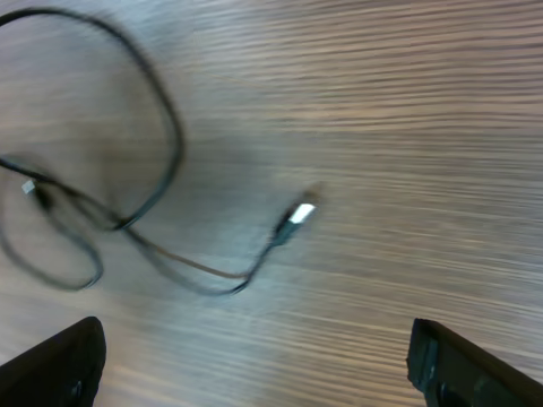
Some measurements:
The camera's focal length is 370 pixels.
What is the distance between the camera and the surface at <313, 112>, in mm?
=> Somewhere near 178 mm.
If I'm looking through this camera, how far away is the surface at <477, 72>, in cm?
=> I'd estimate 14.9 cm.
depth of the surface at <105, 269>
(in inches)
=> 11.1 in from the camera.
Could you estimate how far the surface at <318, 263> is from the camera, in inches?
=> It's about 8.4 in away.
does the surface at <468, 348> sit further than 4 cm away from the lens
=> yes
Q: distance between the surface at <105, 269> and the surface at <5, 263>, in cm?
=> Around 12.6 cm.
